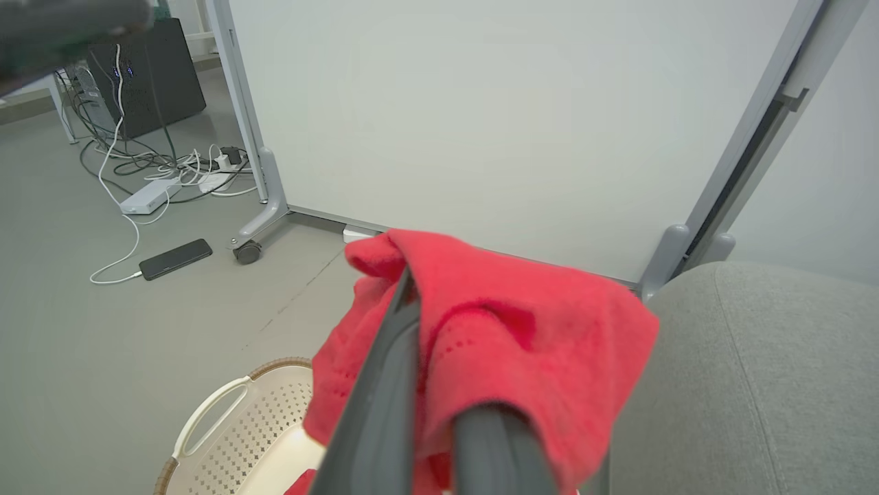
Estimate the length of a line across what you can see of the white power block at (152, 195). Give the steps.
Real size ≈ 21.2 cm
Edge pixels: (126, 214), (177, 178)
Size in pixels = sqrt((177 - 126)^2 + (214 - 178)^2) = 62 px
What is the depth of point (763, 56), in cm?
44.4
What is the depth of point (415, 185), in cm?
76.2
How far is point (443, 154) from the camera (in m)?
0.69
